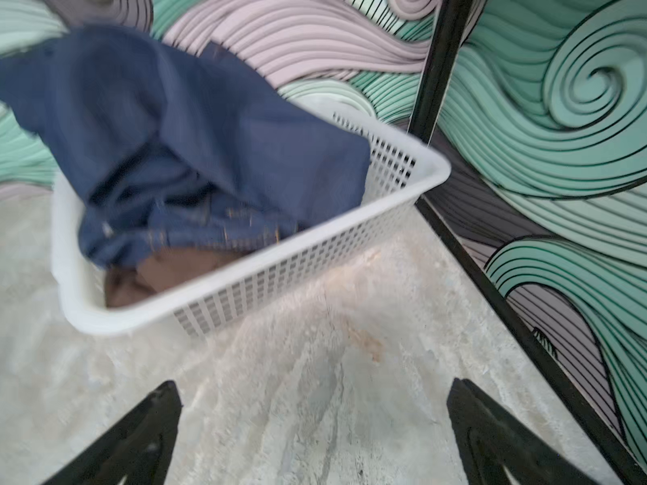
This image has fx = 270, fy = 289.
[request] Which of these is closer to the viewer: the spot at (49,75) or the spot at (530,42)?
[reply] spot at (49,75)
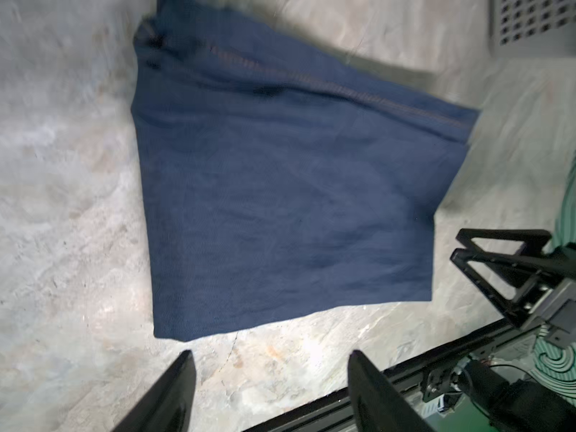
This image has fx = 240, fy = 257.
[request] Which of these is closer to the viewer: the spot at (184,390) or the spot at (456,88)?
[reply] spot at (184,390)
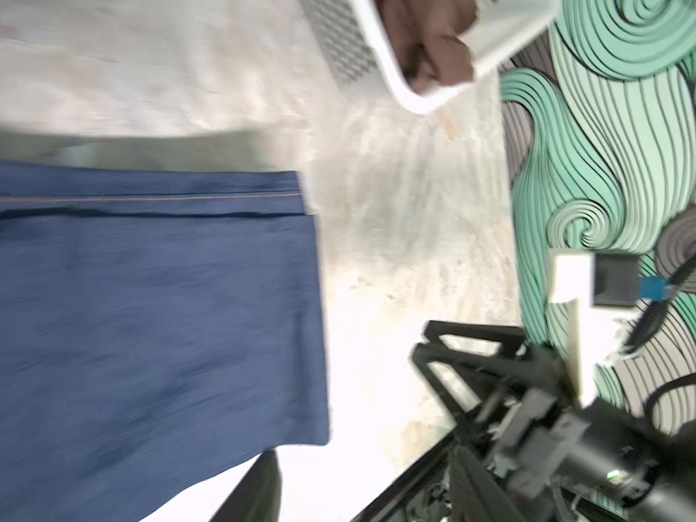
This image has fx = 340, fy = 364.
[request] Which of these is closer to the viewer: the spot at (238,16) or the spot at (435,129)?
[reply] spot at (238,16)
